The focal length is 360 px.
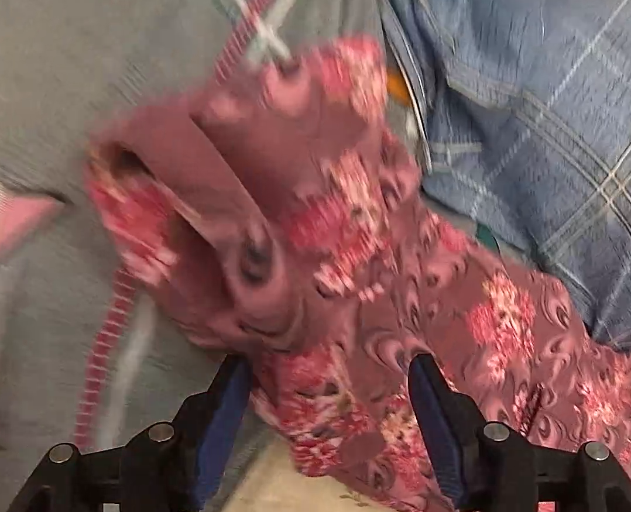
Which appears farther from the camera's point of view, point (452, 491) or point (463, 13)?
point (463, 13)

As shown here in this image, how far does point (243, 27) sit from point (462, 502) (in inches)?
7.85

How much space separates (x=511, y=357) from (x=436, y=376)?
0.358 ft

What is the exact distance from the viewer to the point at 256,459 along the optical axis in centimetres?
12.4

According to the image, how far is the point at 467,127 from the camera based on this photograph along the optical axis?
236mm

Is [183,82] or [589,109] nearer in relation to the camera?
[183,82]

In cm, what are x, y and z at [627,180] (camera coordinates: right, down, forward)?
(23.8, -6.2, 19.5)

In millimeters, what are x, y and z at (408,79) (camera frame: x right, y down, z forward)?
(61, -121, 218)

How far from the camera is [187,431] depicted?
0.243 ft

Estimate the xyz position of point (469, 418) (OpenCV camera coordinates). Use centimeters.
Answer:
(3.8, 4.1, 7.8)

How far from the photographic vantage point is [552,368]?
0.182 metres

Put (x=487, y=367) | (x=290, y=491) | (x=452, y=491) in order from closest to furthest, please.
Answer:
(x=452, y=491)
(x=290, y=491)
(x=487, y=367)

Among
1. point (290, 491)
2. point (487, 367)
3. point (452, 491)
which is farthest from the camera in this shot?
point (487, 367)

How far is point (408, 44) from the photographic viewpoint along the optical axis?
0.212 m

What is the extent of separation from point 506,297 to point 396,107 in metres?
0.136

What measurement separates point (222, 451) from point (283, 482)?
5.8 centimetres

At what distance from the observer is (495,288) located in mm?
188

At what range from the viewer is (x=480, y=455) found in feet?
0.218

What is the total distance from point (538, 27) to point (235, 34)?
0.704 ft

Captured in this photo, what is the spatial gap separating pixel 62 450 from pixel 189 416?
0.118 feet

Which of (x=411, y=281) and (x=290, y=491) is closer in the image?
(x=290, y=491)

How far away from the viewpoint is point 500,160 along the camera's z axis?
240 millimetres

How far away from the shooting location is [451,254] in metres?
0.191
